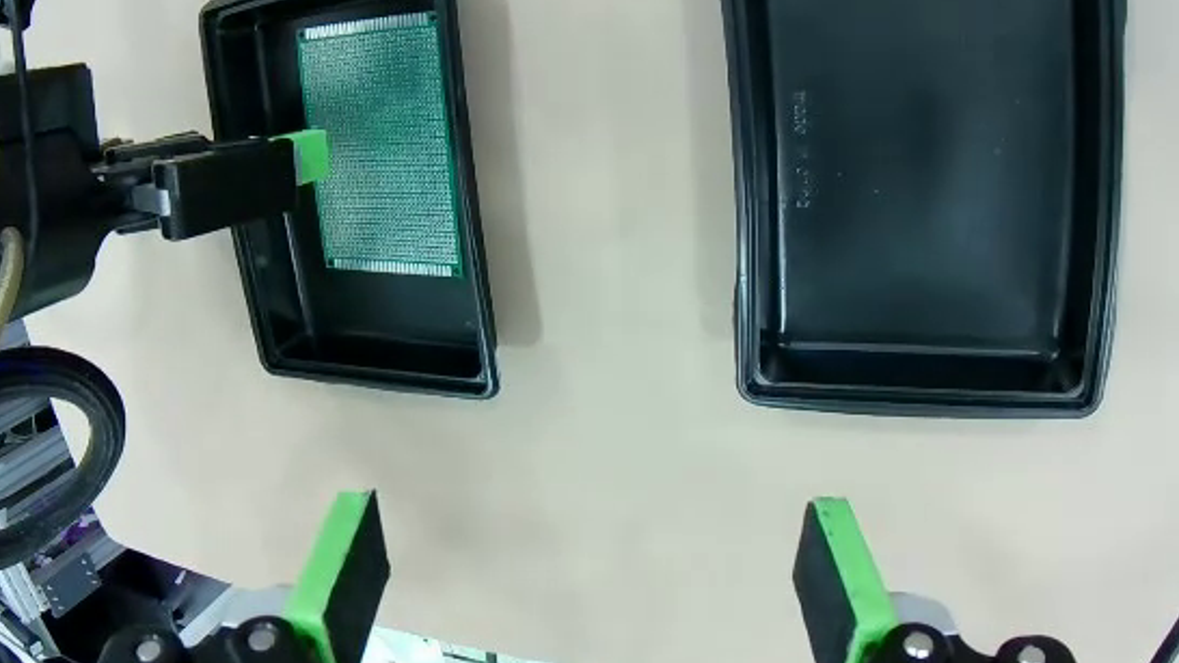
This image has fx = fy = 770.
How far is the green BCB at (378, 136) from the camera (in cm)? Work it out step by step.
True size ≈ 11.9 cm
Endpoints: (365, 20), (395, 273)
Size in the image = √((395 - 365)² + (273 - 20)²) = 255 px
Distance = focal length × true size / size in the image = 770 × 11.9 / 255 = 35.9 cm
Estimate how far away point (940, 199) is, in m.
0.261
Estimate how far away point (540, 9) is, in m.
0.294
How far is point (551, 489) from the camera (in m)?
0.375
